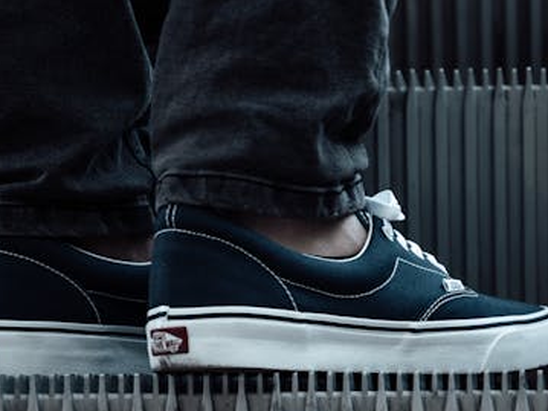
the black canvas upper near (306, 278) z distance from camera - 1.31m.
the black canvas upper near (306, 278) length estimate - 0.27m.
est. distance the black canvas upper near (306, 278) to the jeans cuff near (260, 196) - 0.07m.
